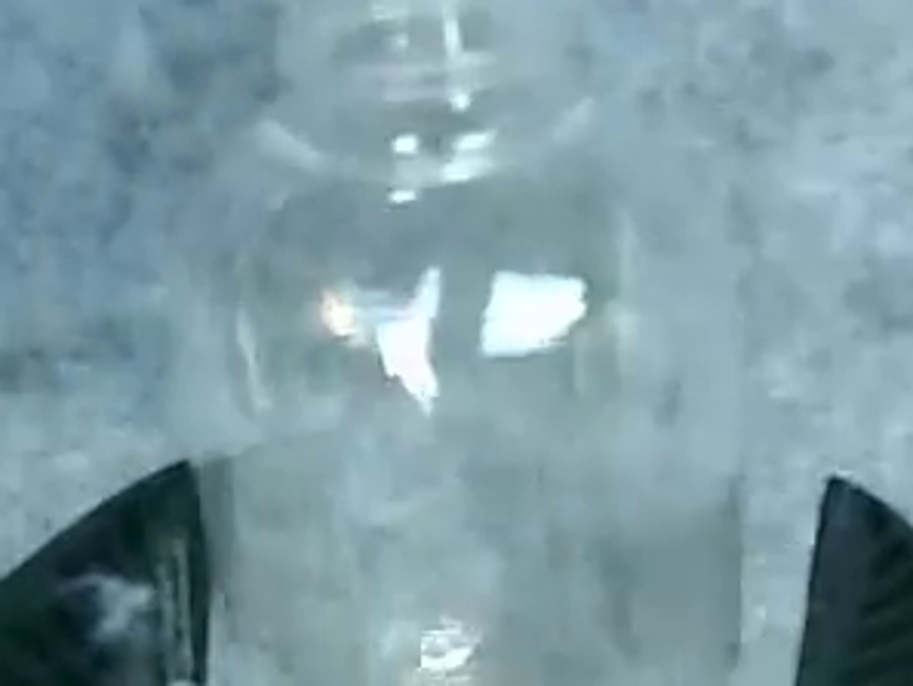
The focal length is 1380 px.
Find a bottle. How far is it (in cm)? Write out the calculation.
Pixel: (481, 539)
Edges: (213, 413), (739, 413)
Apparent span = 739 - 213 = 526 px
True span ≈ 4.7 cm
Distance from the camera = focal length · true span / apparent span = 1380 · 4.7 / 526 = 12.3 cm
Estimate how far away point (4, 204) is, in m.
0.121
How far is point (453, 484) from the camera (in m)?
0.121
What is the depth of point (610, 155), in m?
0.113
